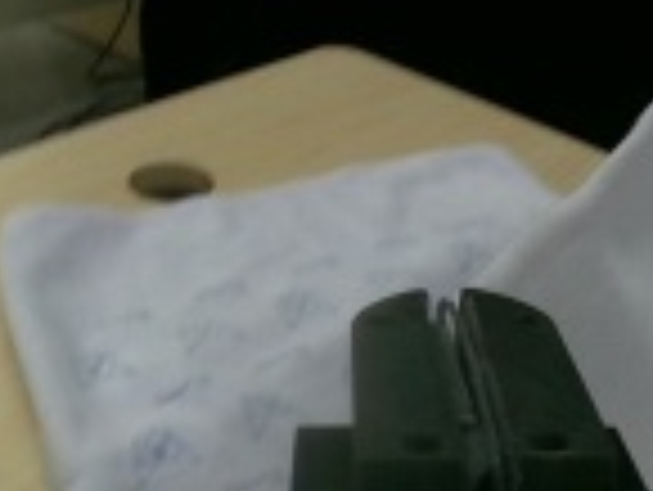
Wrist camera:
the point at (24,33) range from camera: 2388 millimeters.
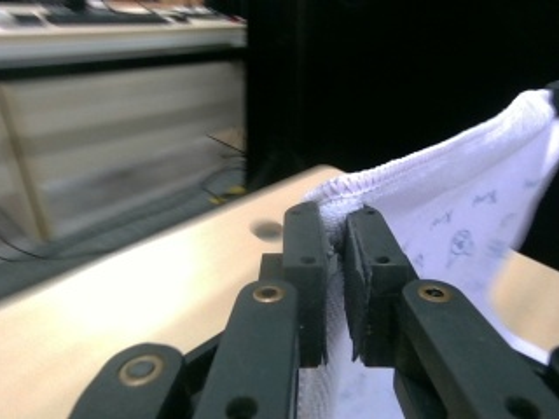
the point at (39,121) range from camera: 1296 millimeters.
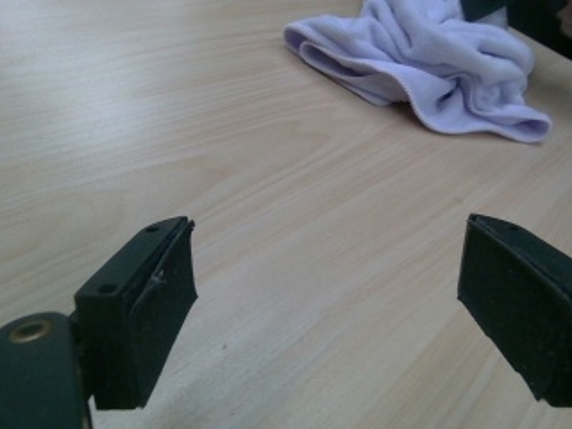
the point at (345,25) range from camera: 302 millimeters.
